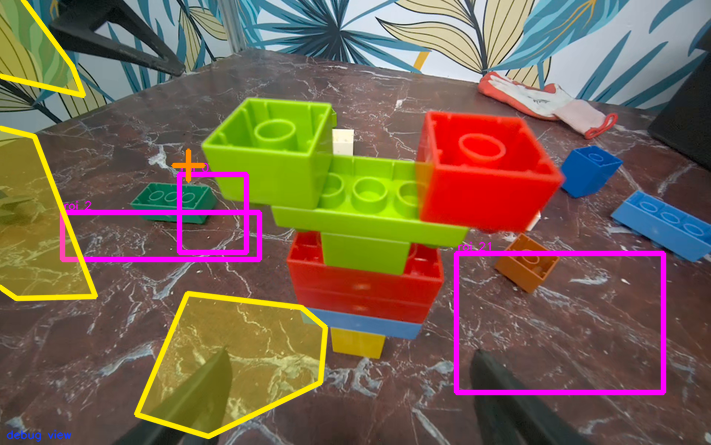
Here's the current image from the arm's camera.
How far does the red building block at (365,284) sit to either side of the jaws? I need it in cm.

0.6 right

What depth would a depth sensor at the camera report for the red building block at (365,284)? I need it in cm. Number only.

10.6

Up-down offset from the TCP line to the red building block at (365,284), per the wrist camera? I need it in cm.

1.7 up

